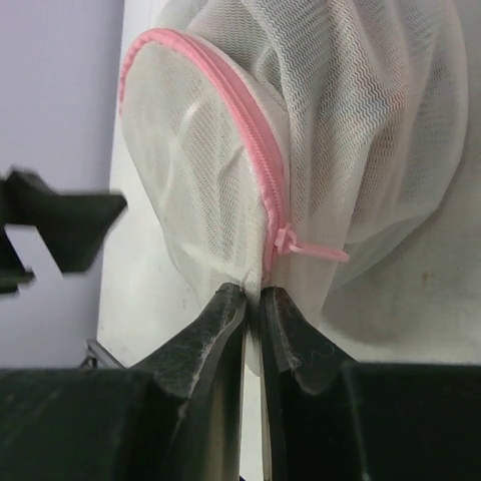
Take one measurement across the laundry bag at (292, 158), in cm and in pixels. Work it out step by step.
Real span ≈ 13.6 cm
Opposite edges: (132, 158), (459, 158)
Apparent span = 459 − 132 = 327 px
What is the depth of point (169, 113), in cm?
16.2
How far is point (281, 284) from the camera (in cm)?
13.6
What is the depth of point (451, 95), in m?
0.161
